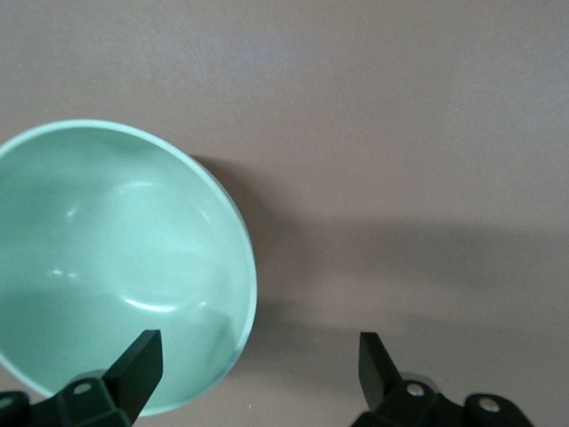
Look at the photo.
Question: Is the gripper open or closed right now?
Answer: The gripper is open, with a wide gap between its two fingers.

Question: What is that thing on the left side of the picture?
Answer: It is a pale green bowl.

Question: How far is pixel (513, 363) to the green bowl near (116, 267)? Tell me briefly.
Answer: It's about 9.6 inches.

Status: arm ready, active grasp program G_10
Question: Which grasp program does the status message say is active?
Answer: The active grasp program is G_10.

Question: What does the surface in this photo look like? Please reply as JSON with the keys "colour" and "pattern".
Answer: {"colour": "greyish beige", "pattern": "plain"}

